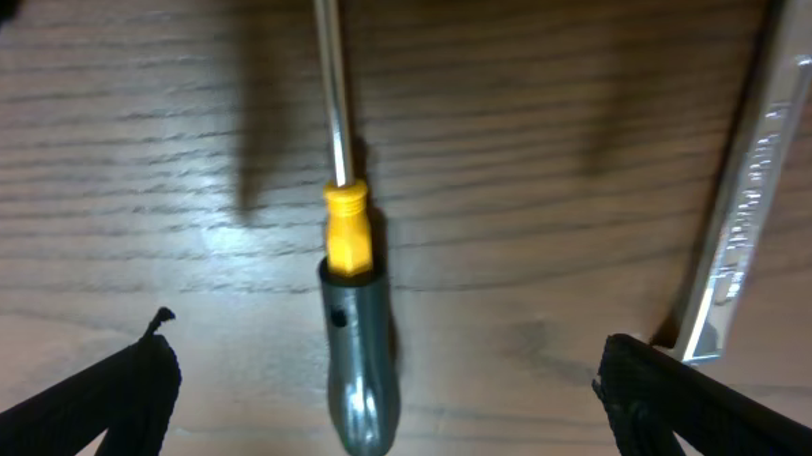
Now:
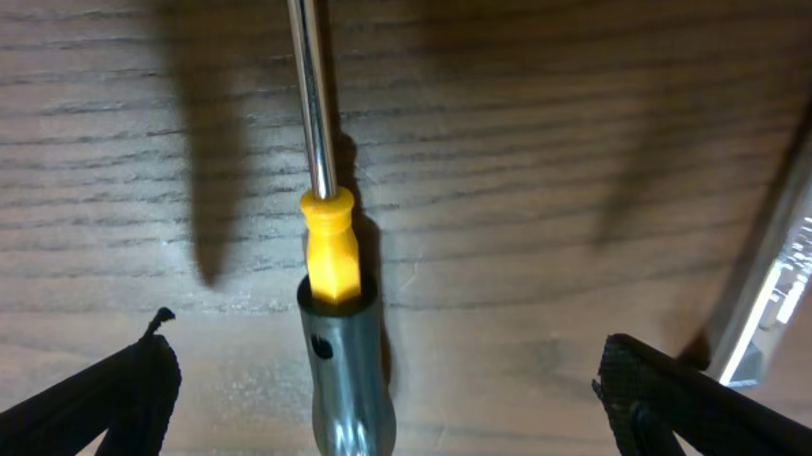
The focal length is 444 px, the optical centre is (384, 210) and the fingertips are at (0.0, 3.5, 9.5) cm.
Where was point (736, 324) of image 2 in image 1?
[695, 303]
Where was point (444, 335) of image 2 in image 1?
[443, 316]
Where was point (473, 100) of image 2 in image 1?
[463, 107]
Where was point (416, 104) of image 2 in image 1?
[417, 110]
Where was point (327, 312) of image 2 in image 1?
[343, 284]
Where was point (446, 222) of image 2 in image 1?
[443, 211]
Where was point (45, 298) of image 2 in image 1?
[101, 279]
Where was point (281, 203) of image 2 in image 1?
[306, 194]
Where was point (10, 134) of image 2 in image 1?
[91, 135]
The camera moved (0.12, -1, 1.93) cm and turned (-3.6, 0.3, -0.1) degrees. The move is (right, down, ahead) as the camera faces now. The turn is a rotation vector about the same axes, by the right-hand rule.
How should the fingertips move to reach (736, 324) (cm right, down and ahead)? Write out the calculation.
Same point in image 1: (695, 303)
Lens distortion: small
With the camera's turn undone = (695, 303) rotated by (3.6, -0.3, 0.1) degrees = (688, 274)
Parallax in y = 274 - 324 = -50 px
Pixels from centre = 274 - 210 = 64 px
Depth = (focal length × move down - pixels from centre × move ahead) / parallax = (444 × (-1) - 64 × 1.93) / (-50) = (-444 - 123.52) / (-50) = -567.52 / (-50) = 11.4 cm
Right of the camera ≈ 9.2 cm
Down from the camera ≈ 3.0 cm
Offset = (right, down, depth) - fingertips = (9.2, 3.0, 11.4) - (0.0, 3.5, 9.5) = (9.2, -0.5, 1.9) cm
Between the fingers? no
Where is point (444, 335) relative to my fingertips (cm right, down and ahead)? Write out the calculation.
Same point in image 1: (443, 316)
Lens distortion: small
With the camera's turn undone = (443, 316) rotated by (3.6, -0.3, 0.1) degrees = (440, 287)
Parallax in y = 287 - 335 = -48 px
Pixels from centre = 287 - 210 = 77 px
Depth = (focal length × move down - pixels from centre × move ahead) / parallax = (444 × (-1) - 77 × 1.93) / (-48) = (-444 - 148.61) / (-48) = -592.61 / (-48) = 12.3 cm
Right of the camera = (x - centre x) × depth / focal length = (444 - 384) × 12.3 / 444 = 1.7 cm
Down from the camera = (y - centre y) × depth / focal length = (335 - 210) × 12.3 / 444 = 3.5 cm
Offset = (right, down, depth) - fingertips = (1.7, 3.5, 12.3) - (0.0, 3.5, 9.5) = (1.7, 0.0, 2.8) cm
Between the fingers? no
